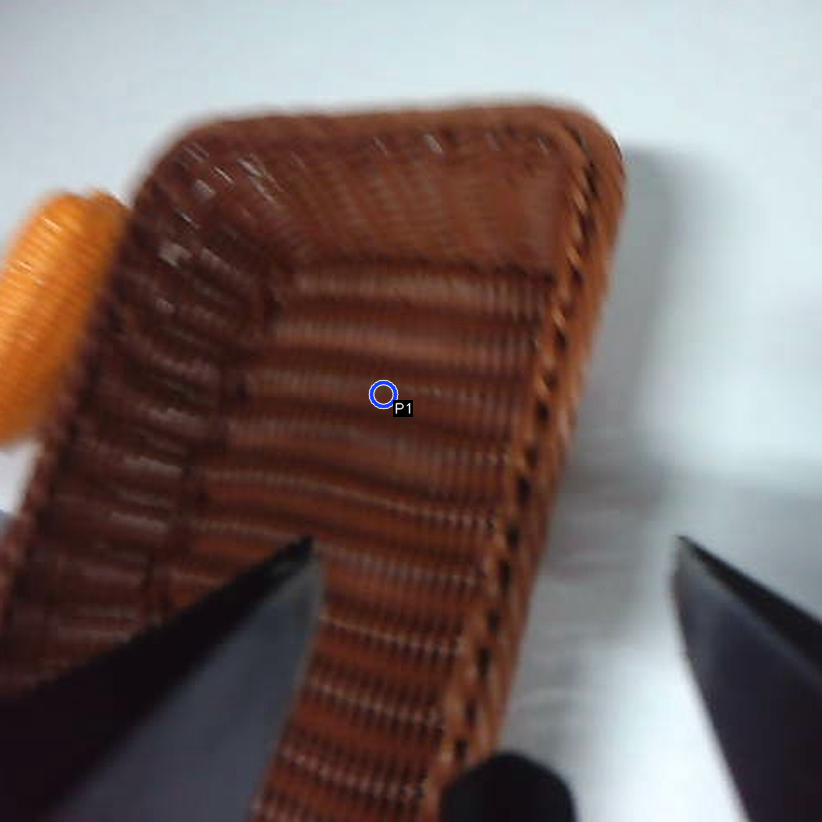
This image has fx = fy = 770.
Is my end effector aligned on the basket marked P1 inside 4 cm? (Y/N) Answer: N.
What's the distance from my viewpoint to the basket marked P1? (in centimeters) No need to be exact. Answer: 30 cm.
